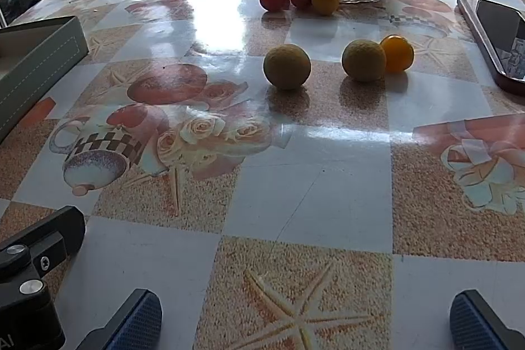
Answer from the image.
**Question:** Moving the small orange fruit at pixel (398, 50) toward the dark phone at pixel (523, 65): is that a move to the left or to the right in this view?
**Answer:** right

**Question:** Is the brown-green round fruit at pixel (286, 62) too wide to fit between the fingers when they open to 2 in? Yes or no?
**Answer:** No.

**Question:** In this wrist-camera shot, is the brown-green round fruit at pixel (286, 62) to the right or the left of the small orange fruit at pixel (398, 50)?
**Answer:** left

